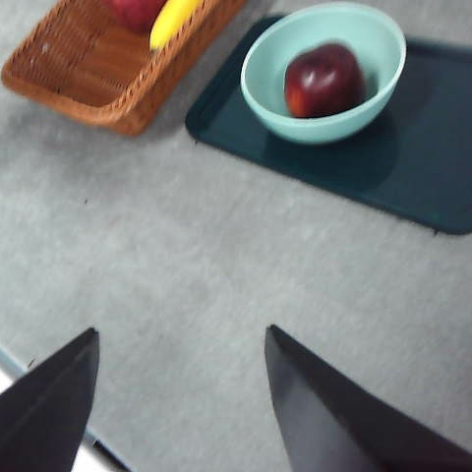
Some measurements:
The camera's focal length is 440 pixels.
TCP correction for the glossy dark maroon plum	10.9 cm to the right, 5.9 cm up
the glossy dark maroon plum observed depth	33.7 cm
